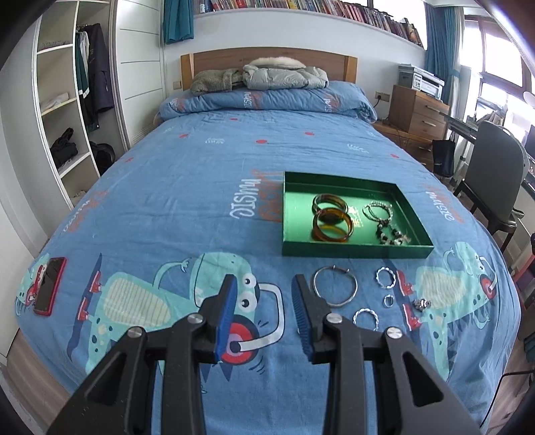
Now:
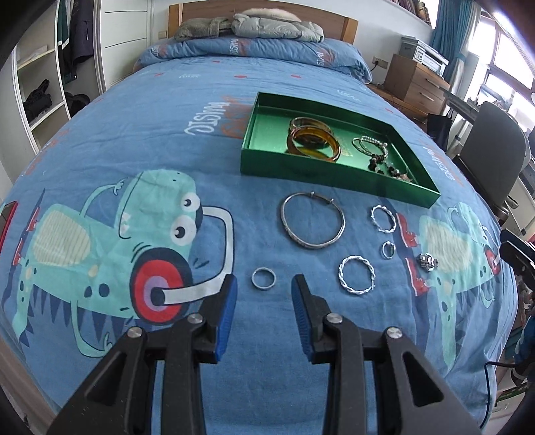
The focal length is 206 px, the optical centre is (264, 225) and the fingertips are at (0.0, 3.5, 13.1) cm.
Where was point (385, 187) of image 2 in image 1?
[387, 252]
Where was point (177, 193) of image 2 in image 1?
[237, 273]
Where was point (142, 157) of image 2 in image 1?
[199, 239]
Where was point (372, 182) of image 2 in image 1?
[378, 250]
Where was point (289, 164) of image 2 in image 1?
[316, 246]
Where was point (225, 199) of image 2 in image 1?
[274, 277]
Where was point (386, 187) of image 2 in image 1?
[388, 252]
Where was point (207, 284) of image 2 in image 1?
[269, 337]
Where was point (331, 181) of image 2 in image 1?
[347, 253]
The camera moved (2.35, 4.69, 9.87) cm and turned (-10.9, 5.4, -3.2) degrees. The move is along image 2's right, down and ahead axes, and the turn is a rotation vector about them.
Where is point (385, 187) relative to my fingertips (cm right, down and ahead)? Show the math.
Same point in image 1: (387, 252)
Lens distortion: too large to triangulate
Depth ~ 23.3 cm
Right of the camera ~ 15.7 cm
Down from the camera ~ -5.0 cm
From the fingertips = (right, down, depth) - fingertips = (15.7, -5.0, 23.3) - (0.0, 3.5, 13.1) = (15.7, -8.5, 10.2) cm
Between the fingers? no
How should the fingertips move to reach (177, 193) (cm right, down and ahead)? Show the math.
Same point in image 1: (237, 273)
Lens distortion: too large to triangulate
Depth ~ 21.3 cm
Right of the camera ~ -9.8 cm
Down from the camera ~ -3.6 cm
From the fingertips = (right, down, depth) - fingertips = (-9.8, -3.6, 21.3) - (0.0, 3.5, 13.1) = (-9.8, -7.1, 8.2) cm
Between the fingers? no
